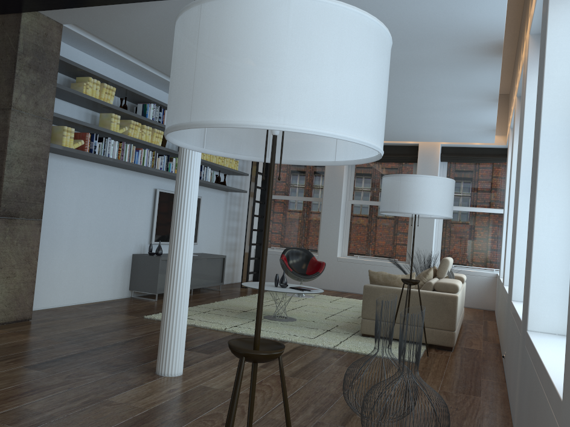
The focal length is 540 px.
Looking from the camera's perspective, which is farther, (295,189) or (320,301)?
(295,189)

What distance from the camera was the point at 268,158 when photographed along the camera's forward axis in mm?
2070

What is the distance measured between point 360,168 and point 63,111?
21.2 ft

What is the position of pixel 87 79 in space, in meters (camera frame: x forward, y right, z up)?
(5.87, -2.17, 1.47)

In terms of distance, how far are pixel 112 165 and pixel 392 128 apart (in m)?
4.73

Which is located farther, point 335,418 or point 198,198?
point 198,198

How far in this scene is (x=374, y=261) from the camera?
411 inches

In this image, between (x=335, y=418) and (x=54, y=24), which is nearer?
(x=335, y=418)

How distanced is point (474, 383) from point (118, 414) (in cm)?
283

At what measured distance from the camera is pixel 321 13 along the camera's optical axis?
1.41 meters

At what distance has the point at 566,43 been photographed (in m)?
2.93

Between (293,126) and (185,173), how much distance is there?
8.49ft

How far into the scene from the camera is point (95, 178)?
6601 mm

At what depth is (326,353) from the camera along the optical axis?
16.5 feet

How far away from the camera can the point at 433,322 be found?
5.66 m

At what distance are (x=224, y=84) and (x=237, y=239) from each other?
920cm

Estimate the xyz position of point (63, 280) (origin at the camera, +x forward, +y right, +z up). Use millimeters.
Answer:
(6228, -2579, -777)

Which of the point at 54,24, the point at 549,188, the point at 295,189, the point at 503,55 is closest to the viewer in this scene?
the point at 549,188

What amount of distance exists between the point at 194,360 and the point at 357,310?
4.08m

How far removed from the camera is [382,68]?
1.57 meters

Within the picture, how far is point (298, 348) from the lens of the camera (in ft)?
16.7

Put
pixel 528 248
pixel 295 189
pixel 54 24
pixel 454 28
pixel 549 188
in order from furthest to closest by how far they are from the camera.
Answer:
pixel 295 189 → pixel 54 24 → pixel 454 28 → pixel 528 248 → pixel 549 188

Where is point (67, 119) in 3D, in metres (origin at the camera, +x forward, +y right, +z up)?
(5.57, -2.27, 0.98)
